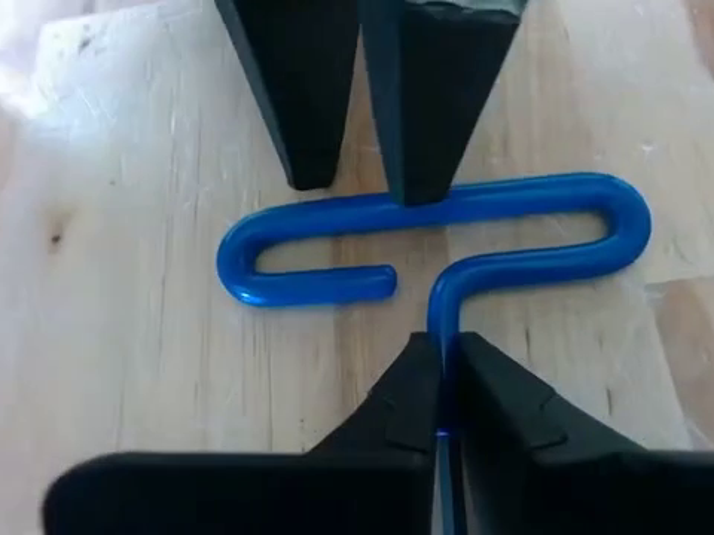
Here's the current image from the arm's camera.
> Is the point at (149, 338) more distant from the camera than 200mm?
No.
> If you measured straight from the point at (149, 338) to the point at (394, 271) with a ruler, what would you get?
Around 59mm.
> how far behind the blue-handled bent key at (525, 201), depth-wise, is the point at (46, 40)?
Around 53mm.
